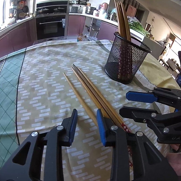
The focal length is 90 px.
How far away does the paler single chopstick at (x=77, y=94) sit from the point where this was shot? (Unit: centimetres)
15.0
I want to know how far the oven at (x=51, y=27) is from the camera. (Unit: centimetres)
156.7
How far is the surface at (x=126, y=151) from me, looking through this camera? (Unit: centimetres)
4.7
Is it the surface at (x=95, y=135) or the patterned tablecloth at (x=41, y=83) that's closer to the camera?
surface at (x=95, y=135)
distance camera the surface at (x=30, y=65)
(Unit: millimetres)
173
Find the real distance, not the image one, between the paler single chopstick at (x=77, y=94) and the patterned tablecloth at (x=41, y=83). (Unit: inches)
3.0
